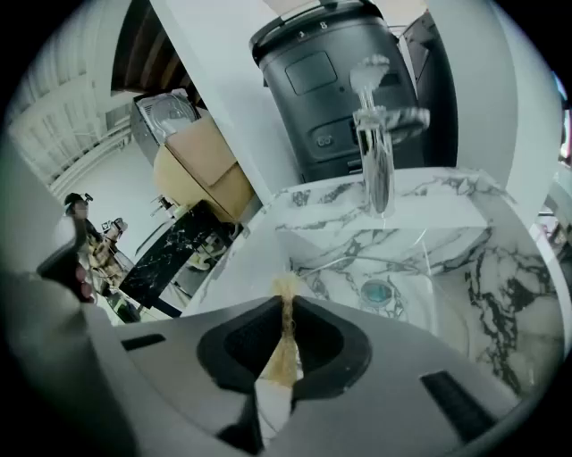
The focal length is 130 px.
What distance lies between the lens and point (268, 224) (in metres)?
0.263

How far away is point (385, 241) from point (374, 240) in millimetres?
17

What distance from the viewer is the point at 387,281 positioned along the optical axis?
0.223 meters

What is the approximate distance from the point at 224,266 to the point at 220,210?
48.3cm

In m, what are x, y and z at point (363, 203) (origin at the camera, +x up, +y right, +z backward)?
(0.048, 0.138, -0.224)

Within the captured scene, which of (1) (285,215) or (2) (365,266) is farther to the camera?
(1) (285,215)

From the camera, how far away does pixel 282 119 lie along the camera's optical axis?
0.497 m

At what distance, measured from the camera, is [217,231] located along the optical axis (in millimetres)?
630

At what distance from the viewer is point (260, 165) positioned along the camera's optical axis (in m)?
0.596

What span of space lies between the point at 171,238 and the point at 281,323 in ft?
1.899

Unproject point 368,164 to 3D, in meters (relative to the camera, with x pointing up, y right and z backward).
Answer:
(0.087, 0.108, -0.154)

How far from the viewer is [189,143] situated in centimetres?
40.1

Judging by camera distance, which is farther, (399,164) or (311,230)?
(399,164)

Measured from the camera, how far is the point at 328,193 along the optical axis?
0.256m

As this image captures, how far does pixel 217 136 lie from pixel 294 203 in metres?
0.520

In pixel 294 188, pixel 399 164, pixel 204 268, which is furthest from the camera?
pixel 204 268

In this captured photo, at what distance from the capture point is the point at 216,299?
6.58 inches

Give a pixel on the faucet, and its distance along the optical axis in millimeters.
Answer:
(375, 153), 136 millimeters
